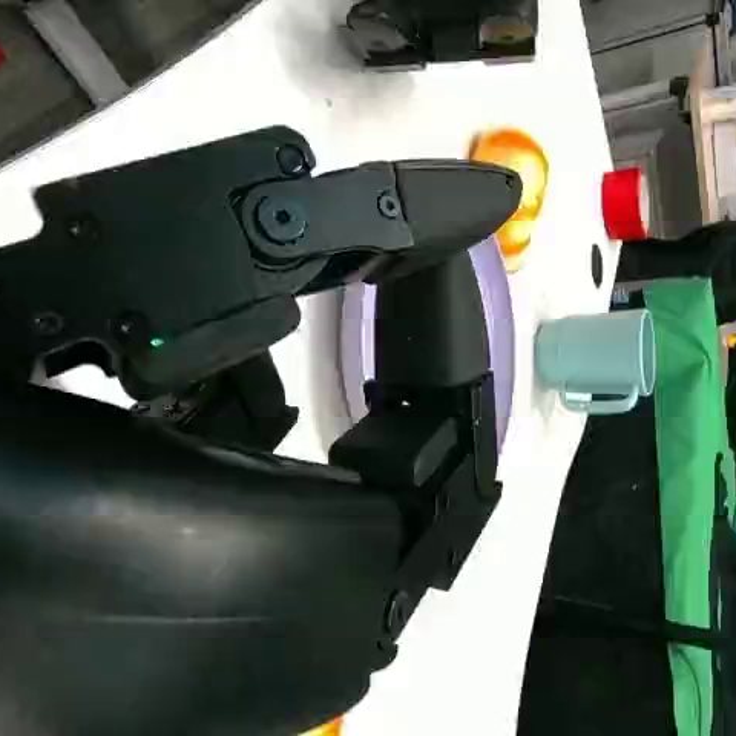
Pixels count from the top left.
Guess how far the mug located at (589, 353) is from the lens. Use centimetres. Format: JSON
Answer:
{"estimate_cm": 52.8}
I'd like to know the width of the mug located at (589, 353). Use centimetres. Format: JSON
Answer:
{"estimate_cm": 10.9}
